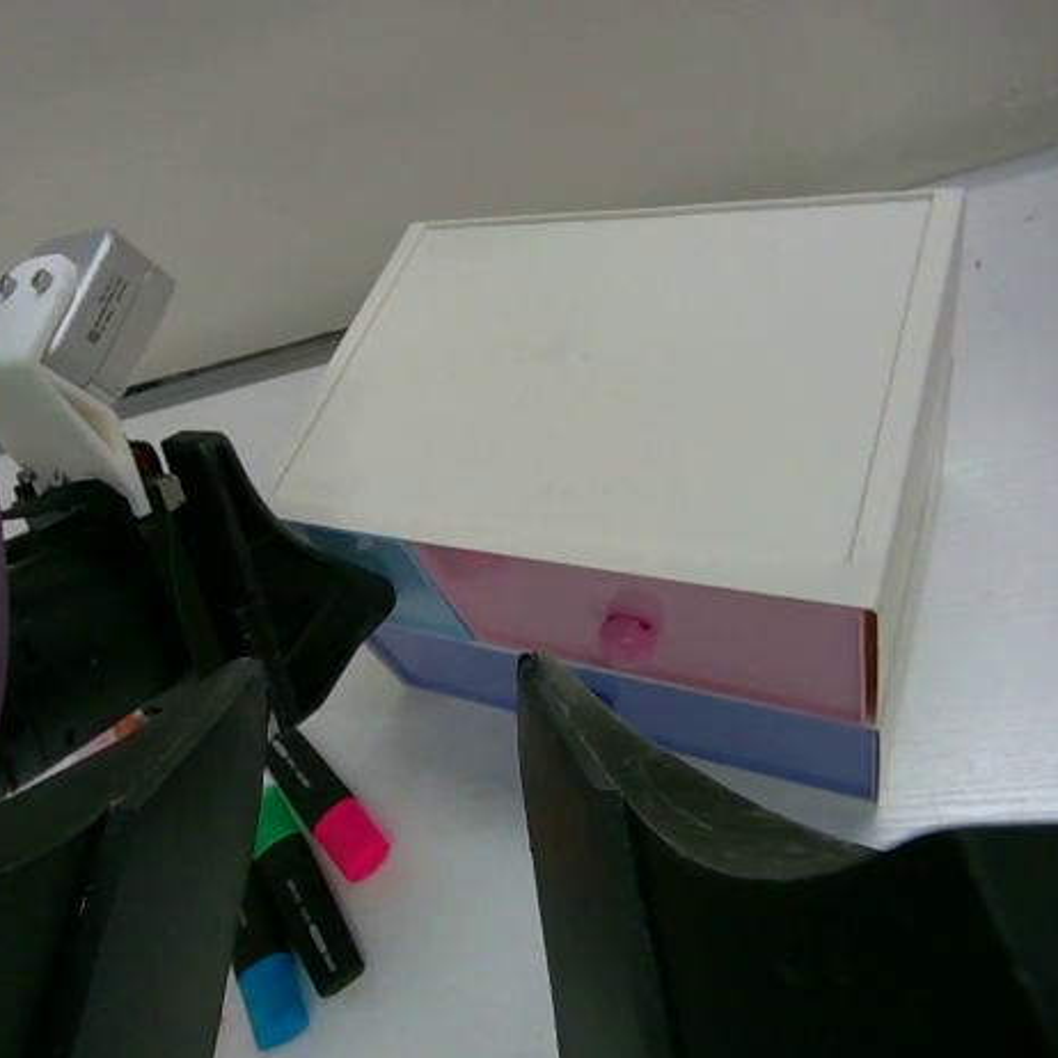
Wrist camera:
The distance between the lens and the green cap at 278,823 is 44.0 centimetres.
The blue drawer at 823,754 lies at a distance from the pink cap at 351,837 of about 20.9 centimetres.
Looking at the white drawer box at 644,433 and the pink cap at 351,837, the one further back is the pink cap.
